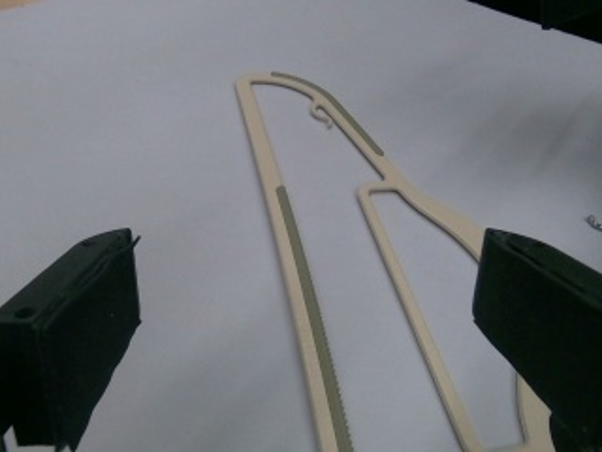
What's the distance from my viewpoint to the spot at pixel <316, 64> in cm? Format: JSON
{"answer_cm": 34.9}
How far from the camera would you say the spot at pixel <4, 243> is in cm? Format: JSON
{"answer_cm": 19.2}
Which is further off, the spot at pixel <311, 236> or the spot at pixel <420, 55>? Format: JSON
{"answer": "spot at pixel <420, 55>"}
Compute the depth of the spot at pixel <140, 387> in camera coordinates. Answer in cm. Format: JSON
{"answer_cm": 15.9}
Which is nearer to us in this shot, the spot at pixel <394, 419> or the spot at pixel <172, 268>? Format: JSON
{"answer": "spot at pixel <394, 419>"}
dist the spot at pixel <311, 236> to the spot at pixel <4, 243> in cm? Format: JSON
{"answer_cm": 15.8}
